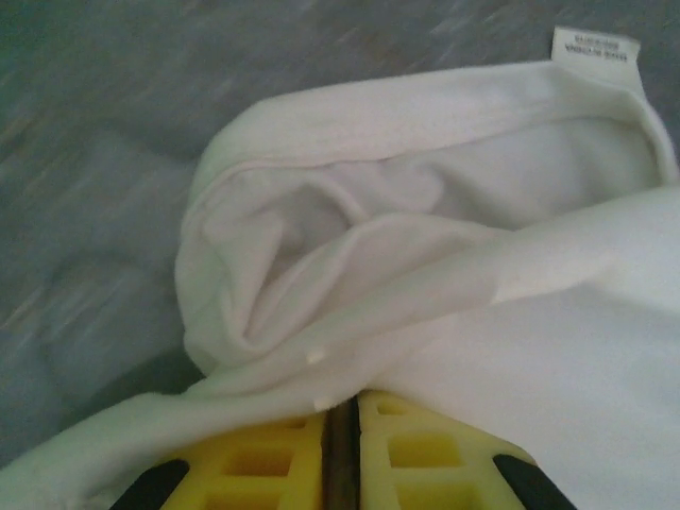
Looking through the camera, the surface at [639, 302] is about 107 mm away.
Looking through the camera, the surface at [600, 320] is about 105 mm away.
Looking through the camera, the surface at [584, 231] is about 102 mm away.
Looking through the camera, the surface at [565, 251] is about 99 mm away.
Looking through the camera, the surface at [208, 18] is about 96 mm away.
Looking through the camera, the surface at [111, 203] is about 90 mm away.
